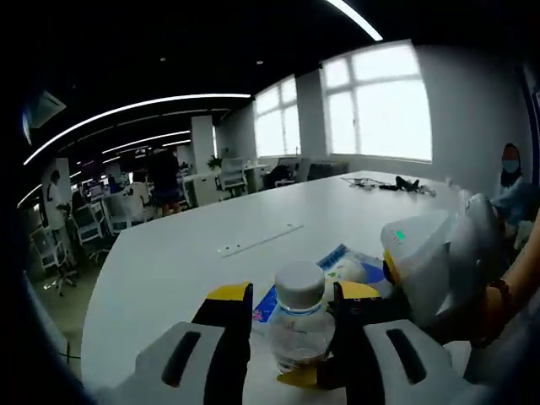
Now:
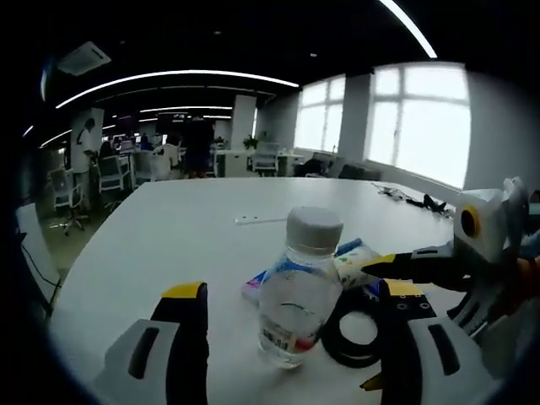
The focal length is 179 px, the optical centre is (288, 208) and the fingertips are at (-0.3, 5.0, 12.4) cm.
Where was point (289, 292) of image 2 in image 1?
[292, 336]
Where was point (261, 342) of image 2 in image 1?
[279, 369]
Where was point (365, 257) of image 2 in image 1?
[351, 268]
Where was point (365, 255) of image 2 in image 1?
[350, 265]
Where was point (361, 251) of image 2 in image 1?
[346, 262]
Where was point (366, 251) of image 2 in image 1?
[351, 259]
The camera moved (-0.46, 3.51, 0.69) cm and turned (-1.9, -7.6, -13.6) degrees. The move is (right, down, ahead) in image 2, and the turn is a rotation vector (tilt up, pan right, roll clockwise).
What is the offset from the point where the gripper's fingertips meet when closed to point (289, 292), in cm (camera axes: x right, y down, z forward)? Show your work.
Same point in image 1: (292, 336)
Lens distortion: too large to triangulate
Depth by eye ≈ 9.7 cm
Right of the camera ≈ 0.0 cm
Down from the camera ≈ 5.0 cm
Offset = (right, down, depth) − fingertips = (0.0, 5.0, 9.7) − (-0.3, 5.0, 12.4) = (0.3, 0.0, -2.7) cm
Would closing now pinch that exact spot? maybe
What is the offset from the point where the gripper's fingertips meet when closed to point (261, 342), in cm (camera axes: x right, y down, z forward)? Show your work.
Same point in image 1: (279, 369)
Lens distortion: too large to triangulate
Depth by eye ≈ 13.1 cm
Right of the camera ≈ -2.6 cm
Down from the camera ≈ 12.4 cm
Offset = (right, down, depth) − fingertips = (-2.6, 12.4, 13.1) − (-0.3, 5.0, 12.4) = (-2.3, 7.4, 0.7) cm
Would closing now pinch that exact spot? no
